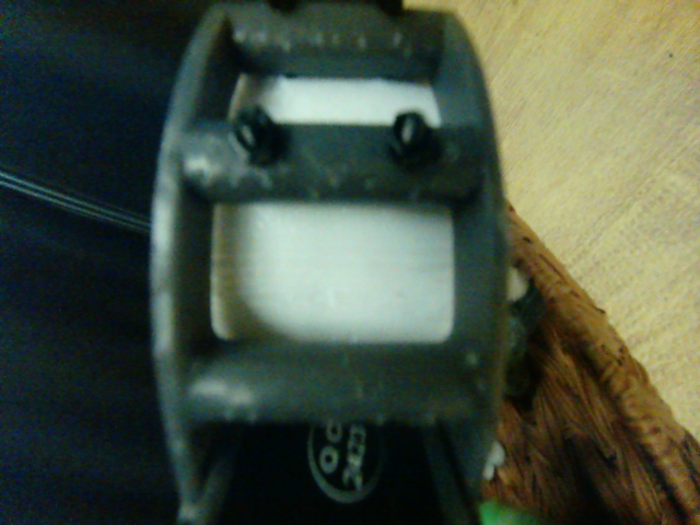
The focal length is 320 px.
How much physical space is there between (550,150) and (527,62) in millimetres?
79

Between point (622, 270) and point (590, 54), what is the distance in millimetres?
133

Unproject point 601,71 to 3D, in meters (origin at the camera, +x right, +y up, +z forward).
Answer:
(0.162, 0.097, 0.167)

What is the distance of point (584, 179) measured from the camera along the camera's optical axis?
165 millimetres

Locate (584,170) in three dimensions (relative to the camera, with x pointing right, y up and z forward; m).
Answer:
(0.148, 0.039, 0.166)

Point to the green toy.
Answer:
(504, 515)

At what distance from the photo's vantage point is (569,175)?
17.3cm

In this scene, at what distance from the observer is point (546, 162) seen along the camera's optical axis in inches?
7.42

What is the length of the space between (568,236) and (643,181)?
0.043 meters

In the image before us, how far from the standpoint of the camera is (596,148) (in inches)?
6.39

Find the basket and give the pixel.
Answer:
(580, 384)

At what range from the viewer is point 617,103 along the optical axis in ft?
0.511

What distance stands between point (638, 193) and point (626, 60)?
0.077 metres

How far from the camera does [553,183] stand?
181 mm

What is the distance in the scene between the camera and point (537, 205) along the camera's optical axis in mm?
189

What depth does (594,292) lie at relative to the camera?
15.0cm
